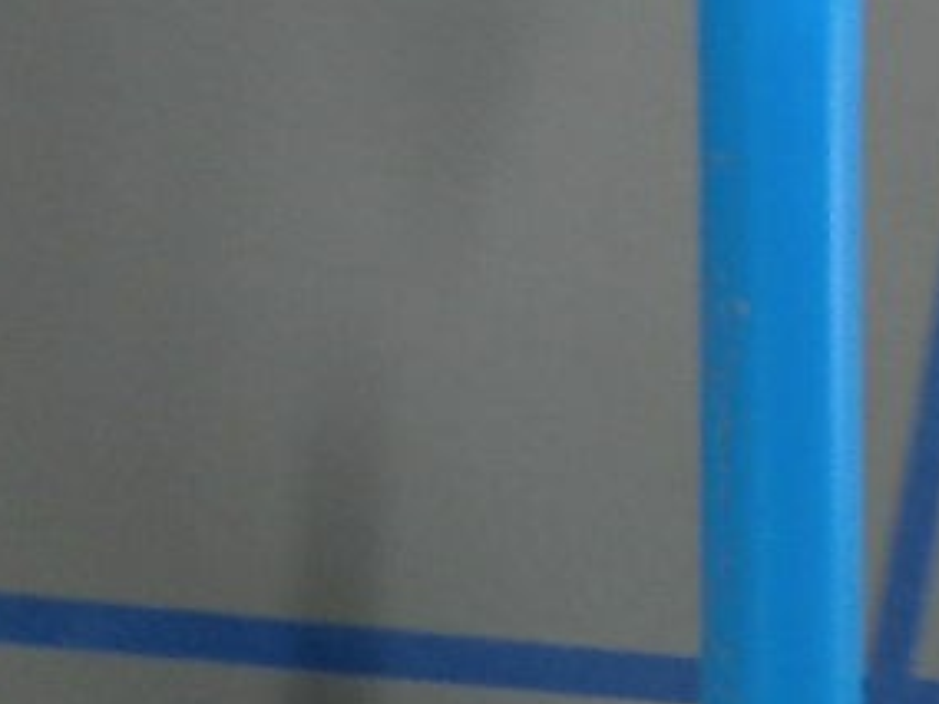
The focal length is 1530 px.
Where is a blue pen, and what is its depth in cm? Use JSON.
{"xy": [781, 4], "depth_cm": 13.9}
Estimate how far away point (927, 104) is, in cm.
33.1
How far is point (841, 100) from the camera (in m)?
0.14
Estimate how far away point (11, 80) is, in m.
0.30
